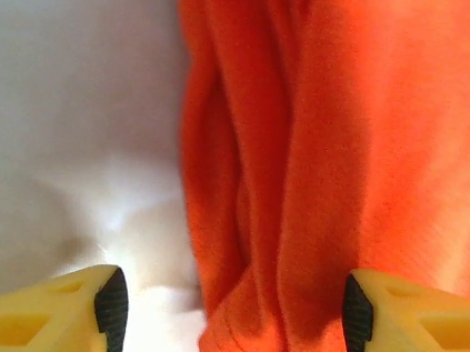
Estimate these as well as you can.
Along the approach direction, how far must the gripper still advance to reach the orange cloth @ x=386, y=119? Roughly is fine.
Answer:
24 mm.
Up or down from the gripper's aim in the wrist cam: how far to the orange cloth @ x=386, y=119? Roughly is fine.
Answer:
29 mm up.
From the jaws, how far left or right is the orange cloth @ x=386, y=119? Roughly is fine.
Answer:
35 mm to the right.
